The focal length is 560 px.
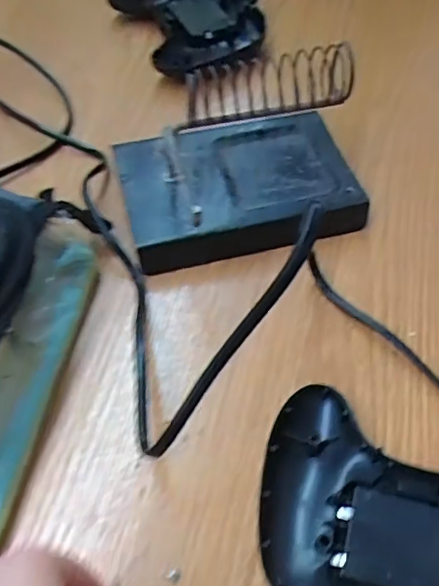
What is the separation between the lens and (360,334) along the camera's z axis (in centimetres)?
27.6

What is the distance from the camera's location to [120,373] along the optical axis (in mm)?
265

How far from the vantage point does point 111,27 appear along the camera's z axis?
46.1 centimetres

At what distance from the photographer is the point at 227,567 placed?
8.40 inches

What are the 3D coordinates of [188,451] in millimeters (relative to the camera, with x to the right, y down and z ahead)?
(-14, 69, 241)

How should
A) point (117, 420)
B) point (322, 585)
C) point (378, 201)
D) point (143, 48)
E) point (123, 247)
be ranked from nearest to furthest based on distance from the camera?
point (322, 585)
point (117, 420)
point (123, 247)
point (378, 201)
point (143, 48)

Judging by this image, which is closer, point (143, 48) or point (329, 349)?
point (329, 349)

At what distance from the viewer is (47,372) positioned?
26.0 cm

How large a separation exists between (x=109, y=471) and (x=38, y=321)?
0.252ft

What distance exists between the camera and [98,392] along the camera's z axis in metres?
0.26

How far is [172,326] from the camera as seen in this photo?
0.28 meters

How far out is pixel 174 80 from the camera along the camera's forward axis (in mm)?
395

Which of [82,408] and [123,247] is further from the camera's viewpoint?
[123,247]

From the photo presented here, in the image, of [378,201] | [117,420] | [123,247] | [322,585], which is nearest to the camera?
[322,585]

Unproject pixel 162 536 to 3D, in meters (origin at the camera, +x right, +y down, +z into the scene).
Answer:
(-0.023, 0.098, 0.220)

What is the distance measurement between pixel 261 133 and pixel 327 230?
0.244 feet

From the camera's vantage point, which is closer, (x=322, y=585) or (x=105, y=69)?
(x=322, y=585)

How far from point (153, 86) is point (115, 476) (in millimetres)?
269

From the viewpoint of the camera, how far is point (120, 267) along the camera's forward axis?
0.30 m

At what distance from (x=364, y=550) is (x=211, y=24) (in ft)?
1.21

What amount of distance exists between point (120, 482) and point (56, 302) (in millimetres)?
92

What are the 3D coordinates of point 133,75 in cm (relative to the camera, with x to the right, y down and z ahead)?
(-6.0, -15.0, 40.4)

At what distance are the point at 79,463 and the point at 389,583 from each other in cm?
13.4
